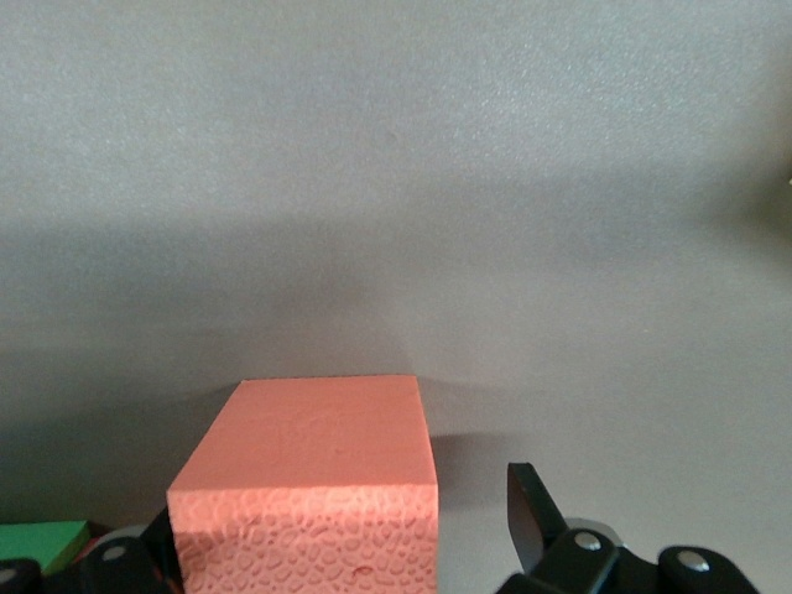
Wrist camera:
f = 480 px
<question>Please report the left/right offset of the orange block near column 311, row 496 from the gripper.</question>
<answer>Roughly 0.9 cm to the left for the orange block near column 311, row 496.</answer>
